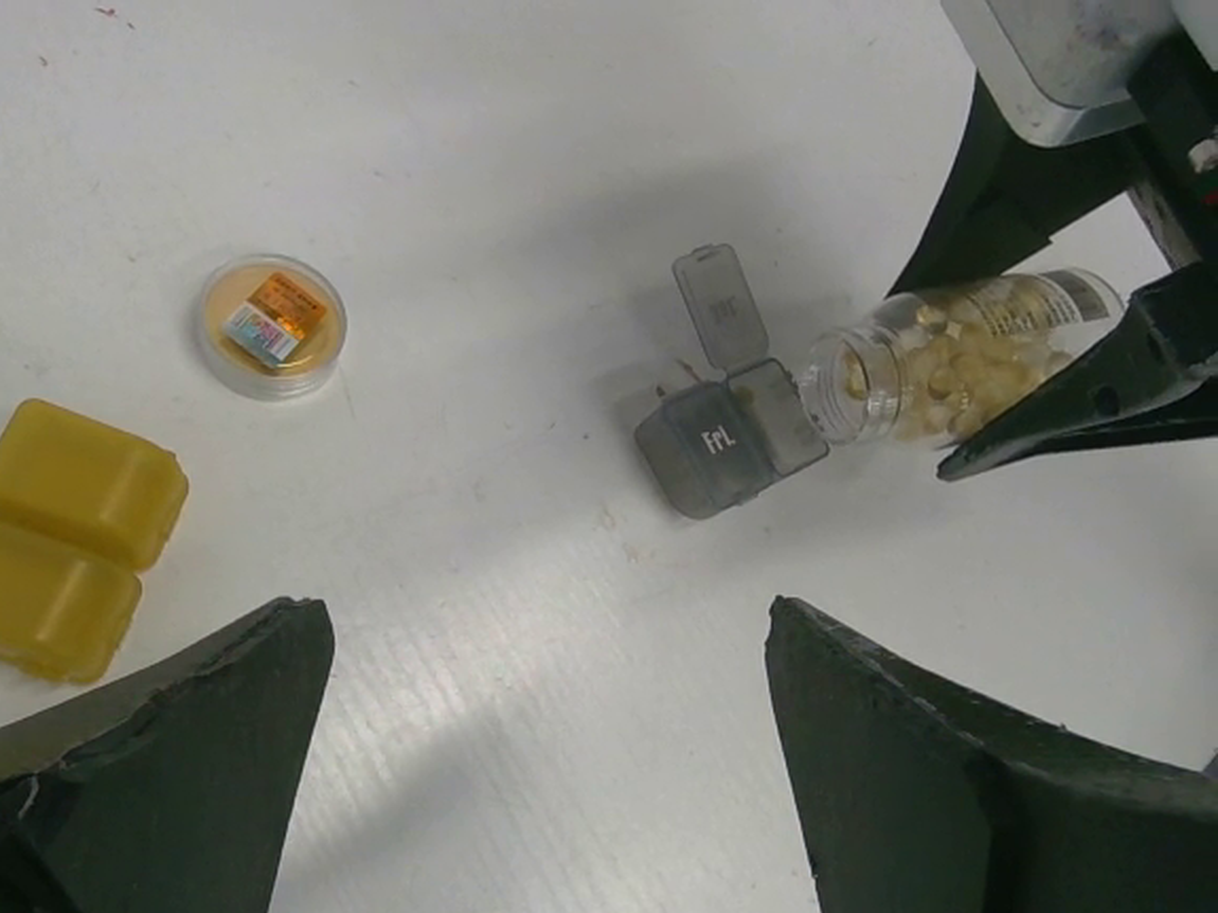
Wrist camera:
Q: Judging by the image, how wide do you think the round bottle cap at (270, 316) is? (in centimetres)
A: 3.9
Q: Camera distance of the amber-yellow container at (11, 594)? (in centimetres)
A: 17.5
